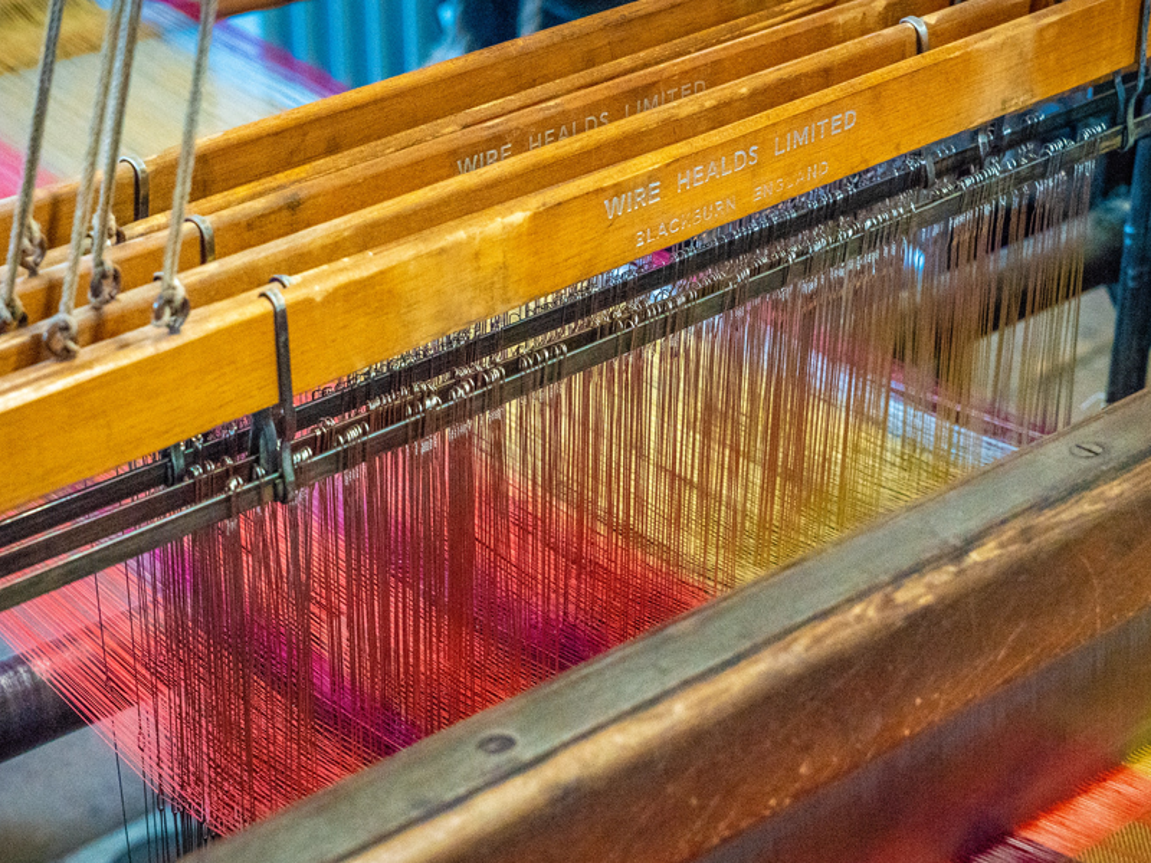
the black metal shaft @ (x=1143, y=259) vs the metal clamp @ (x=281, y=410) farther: The black metal shaft
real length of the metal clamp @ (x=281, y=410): 7.8cm
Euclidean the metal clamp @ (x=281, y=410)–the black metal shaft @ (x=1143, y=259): 62.7cm
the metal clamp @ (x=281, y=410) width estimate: 1.2cm
